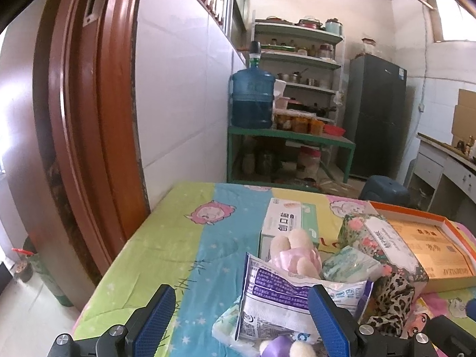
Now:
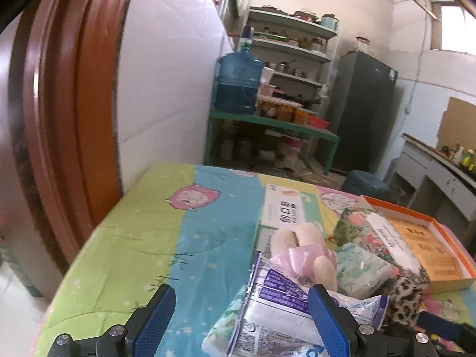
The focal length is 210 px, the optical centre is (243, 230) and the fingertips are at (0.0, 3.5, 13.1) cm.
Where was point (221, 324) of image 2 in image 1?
[227, 313]
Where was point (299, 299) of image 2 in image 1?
[286, 294]
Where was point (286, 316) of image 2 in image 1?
[276, 310]
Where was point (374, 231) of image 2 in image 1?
[371, 234]
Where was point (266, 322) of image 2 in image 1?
[260, 315]
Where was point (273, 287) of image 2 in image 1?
[262, 285]
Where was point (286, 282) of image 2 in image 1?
[274, 280]
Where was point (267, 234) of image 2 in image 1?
[268, 241]
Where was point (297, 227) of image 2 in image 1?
[289, 233]
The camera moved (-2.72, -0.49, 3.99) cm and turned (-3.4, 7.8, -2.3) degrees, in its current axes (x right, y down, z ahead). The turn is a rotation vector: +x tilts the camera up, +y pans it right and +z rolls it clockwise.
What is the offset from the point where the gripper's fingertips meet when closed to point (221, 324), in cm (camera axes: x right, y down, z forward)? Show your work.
Same point in image 1: (227, 313)
Lens distortion: small
Corrected for the turn = (227, 313) rotated by (3.4, -7.8, 2.3) degrees = (195, 299)
Parallax in x = 195 - 221 = -26 px
Pixels from centre = 195 - 243 = -48 px
Depth = (focal length · move right - pixels from centre · move ahead) / parallax = (210 · (-2.72) - (-48) · 3.99) / (-26) = (-571.2 - (-191.52)) / (-26) = -379.68 / (-26) = 14.6 cm
Right of the camera ≈ -1.6 cm
Down from the camera ≈ 7.1 cm
Offset = (right, down, depth) - fingertips = (-1.6, 7.1, 14.6) - (0.0, 3.5, 13.1) = (-1.6, 3.6, 1.5) cm
Between the fingers? no
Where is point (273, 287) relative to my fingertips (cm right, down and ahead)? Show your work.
Same point in image 1: (262, 285)
Lens distortion: small
Corrected for the turn = (262, 285) rotated by (3.4, -7.8, 2.3) degrees = (231, 272)
Parallax in x = 231 - 273 = -42 px
Pixels from centre = 231 - 243 = -12 px
Depth = (focal length · move right - pixels from centre · move ahead) / parallax = (210 · (-2.72) - (-12) · 3.99) / (-42) = (-571.2 - (-47.88)) / (-42) = -523.32 / (-42) = 12.5 cm
Right of the camera = (x - centre x) · depth / focal length = (273 - 243) · 12.5 / 210 = 1.8 cm
Down from the camera = (y - centre y) · depth / focal length = (287 - 230) · 12.5 / 210 = 3.4 cm
Offset = (right, down, depth) - fingertips = (1.8, 3.4, 12.5) - (0.0, 3.5, 13.1) = (1.8, -0.1, -0.6) cm
Between the fingers? yes
